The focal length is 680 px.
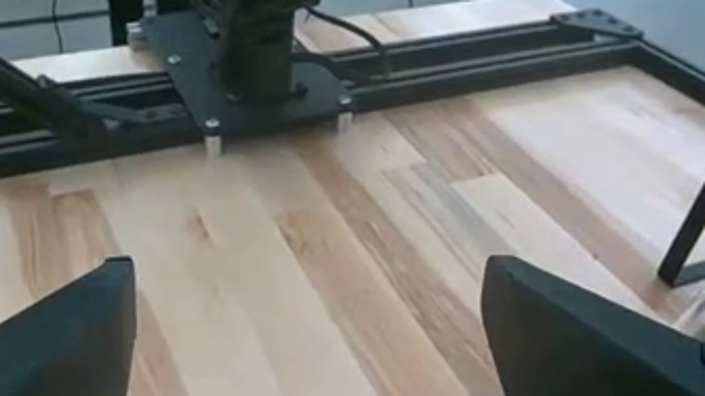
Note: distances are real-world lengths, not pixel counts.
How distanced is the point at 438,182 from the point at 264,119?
131 millimetres

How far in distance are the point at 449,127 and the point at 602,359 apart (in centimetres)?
47.8

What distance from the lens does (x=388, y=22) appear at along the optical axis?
27.31 inches

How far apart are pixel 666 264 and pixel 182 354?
0.28 meters

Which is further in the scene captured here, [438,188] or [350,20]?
[350,20]

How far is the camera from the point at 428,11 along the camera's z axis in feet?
2.40

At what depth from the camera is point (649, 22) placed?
299.1 cm

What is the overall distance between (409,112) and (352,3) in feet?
7.96

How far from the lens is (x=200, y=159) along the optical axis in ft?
1.58

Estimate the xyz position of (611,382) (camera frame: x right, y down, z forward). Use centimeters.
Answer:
(2.8, 2.0, 8.1)

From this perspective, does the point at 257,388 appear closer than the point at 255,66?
Yes

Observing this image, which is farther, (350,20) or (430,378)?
(350,20)

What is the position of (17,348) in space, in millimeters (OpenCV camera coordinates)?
(-36, 16, 69)

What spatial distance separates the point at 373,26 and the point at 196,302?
401 mm

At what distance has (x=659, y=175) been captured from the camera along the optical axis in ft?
1.74

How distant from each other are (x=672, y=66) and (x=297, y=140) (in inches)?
13.96

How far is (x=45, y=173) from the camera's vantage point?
17.68 inches

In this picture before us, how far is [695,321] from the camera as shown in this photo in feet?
1.07

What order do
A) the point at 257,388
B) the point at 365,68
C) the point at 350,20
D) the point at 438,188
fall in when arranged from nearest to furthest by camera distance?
the point at 257,388 < the point at 438,188 < the point at 365,68 < the point at 350,20

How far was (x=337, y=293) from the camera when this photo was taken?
39.6 centimetres

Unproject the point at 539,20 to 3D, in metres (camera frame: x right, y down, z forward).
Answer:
(0.178, -0.173, 0.686)

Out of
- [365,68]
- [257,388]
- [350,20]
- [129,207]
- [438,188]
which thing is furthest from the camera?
[350,20]

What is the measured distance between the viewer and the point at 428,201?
0.47 m
